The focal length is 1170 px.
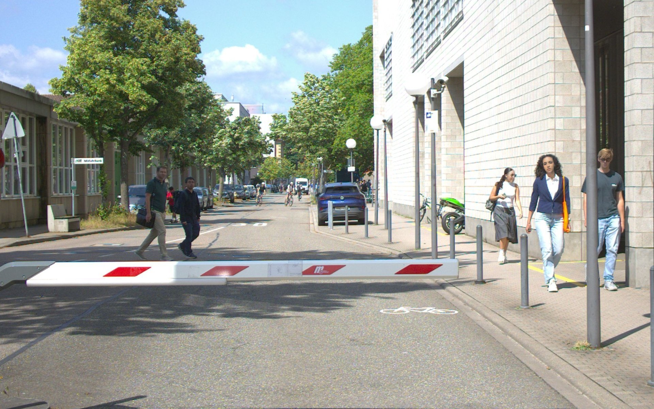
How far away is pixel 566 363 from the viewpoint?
31.7 ft

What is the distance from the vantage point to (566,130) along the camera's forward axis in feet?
67.3

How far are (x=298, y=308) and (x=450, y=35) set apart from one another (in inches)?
1033

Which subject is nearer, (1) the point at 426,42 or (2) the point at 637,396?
(2) the point at 637,396

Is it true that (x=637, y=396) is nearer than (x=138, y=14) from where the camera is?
Yes

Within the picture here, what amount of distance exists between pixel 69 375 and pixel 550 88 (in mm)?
14332

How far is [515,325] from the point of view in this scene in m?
12.0

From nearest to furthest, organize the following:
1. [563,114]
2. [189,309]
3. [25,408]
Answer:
[25,408] < [189,309] < [563,114]

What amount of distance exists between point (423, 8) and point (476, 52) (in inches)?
652

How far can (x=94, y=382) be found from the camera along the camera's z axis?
8.61 metres

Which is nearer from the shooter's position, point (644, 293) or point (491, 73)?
point (644, 293)

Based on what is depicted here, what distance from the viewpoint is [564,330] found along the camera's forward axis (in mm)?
11499

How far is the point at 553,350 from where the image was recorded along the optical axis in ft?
33.8

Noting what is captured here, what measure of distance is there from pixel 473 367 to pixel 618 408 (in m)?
1.98

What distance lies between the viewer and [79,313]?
515 inches

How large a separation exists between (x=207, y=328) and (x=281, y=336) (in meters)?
0.96

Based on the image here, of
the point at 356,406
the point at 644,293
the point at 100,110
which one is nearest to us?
the point at 356,406

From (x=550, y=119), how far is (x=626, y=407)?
14164 mm

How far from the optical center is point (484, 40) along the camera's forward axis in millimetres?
30000

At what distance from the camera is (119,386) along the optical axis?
852cm

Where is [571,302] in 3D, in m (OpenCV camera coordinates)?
(2.97, 1.22, 14.06)

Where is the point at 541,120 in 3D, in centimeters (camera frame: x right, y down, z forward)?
(414, -153, 2234)

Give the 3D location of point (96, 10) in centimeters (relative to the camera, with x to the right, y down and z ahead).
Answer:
(-866, -718, 4433)
